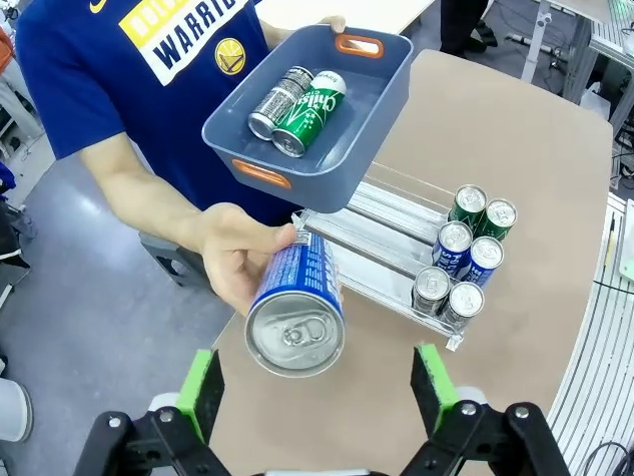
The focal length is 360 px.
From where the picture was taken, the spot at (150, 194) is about 43.1 centimeters away.
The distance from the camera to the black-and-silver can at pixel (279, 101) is 47.0 centimeters.
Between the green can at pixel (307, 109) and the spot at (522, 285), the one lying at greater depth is the spot at (522, 285).
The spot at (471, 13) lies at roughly 170.1 centimeters from the camera.
